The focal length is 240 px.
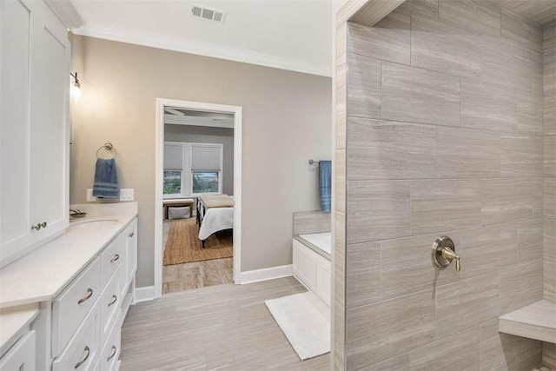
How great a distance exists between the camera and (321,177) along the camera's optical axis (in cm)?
322

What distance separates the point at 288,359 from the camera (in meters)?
1.77

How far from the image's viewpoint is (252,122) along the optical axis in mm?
2930

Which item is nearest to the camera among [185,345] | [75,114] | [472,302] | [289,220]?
[472,302]

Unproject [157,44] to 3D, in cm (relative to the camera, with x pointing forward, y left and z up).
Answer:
(254, 127, 148)

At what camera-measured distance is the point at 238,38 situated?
2.54m

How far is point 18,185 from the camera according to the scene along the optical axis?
43.1 inches

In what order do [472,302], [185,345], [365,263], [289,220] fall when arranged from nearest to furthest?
[365,263], [472,302], [185,345], [289,220]

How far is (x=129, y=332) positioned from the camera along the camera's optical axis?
201cm

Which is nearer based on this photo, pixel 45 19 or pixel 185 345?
pixel 45 19

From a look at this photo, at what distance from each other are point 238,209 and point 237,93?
139 centimetres

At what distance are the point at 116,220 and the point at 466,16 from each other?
9.53 ft

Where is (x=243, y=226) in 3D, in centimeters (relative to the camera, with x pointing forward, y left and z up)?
(293, 42, -50)

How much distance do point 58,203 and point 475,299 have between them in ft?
8.15

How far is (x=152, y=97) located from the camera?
255cm

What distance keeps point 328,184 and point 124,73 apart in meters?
2.63

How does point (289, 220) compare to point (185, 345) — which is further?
point (289, 220)

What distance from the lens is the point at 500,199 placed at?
1.38 meters

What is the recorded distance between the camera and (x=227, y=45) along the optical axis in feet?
8.80

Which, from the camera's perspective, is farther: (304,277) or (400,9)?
(304,277)

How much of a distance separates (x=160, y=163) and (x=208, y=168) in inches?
193

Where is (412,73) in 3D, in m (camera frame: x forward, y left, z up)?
(1.14, -0.64, 0.53)

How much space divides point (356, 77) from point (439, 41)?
1.87 feet
